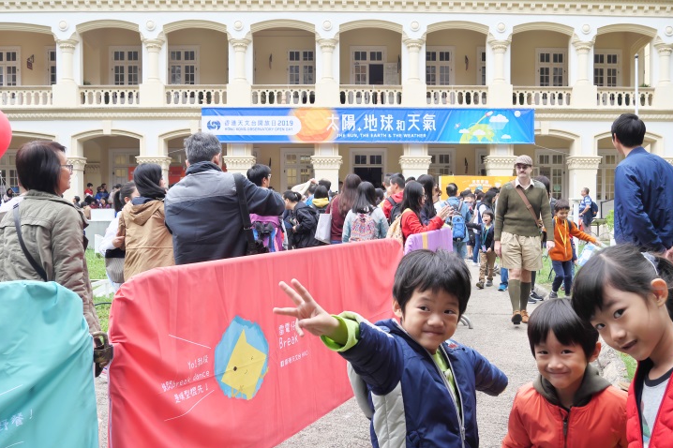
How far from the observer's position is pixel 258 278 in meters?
3.68

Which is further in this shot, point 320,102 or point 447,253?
point 320,102

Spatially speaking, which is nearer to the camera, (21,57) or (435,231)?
(435,231)

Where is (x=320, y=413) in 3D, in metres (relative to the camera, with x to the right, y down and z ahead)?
(-0.12, 1.34, 4.37)

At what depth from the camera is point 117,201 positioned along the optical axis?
25.1ft

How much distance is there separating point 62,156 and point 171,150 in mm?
23392

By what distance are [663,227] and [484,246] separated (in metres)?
5.90

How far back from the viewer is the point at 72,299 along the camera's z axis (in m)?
2.41

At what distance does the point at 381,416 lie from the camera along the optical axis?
2040 millimetres

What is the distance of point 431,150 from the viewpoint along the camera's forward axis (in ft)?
87.5

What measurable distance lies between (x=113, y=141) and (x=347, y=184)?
21605mm

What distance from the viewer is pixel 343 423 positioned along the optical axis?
4.36m

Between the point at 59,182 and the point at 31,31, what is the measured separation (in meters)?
23.9

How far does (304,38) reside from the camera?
26033 mm

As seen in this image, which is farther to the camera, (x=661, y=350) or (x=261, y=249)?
(x=261, y=249)

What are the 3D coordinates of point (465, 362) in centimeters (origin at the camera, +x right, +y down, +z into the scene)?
(47, 50, 225)

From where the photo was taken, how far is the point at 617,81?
87.9ft

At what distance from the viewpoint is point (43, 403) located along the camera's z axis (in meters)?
2.28

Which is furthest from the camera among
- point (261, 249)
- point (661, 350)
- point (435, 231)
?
point (435, 231)

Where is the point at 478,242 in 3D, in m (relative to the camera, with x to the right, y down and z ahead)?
(2.83, 0.36, 12.24)

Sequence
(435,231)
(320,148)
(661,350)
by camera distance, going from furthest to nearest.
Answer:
1. (320,148)
2. (435,231)
3. (661,350)

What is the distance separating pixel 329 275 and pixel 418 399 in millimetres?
2672

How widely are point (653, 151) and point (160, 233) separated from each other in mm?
23436
